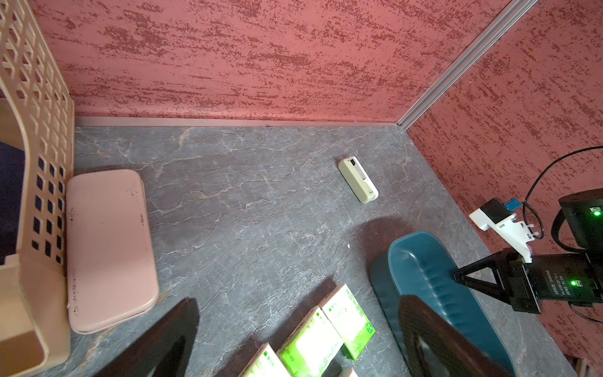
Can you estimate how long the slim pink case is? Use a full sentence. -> The longest side of the slim pink case is approximately 6 inches.
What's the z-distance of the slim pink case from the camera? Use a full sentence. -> In this image, the depth of the slim pink case is roughly 9 inches.
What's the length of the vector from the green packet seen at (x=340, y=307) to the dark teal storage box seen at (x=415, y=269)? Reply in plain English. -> Straight-line distance, the green packet seen at (x=340, y=307) to the dark teal storage box seen at (x=415, y=269): 9 inches.
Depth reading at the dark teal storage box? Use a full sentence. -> Along the camera's viewing axis, the dark teal storage box is 17 inches out.
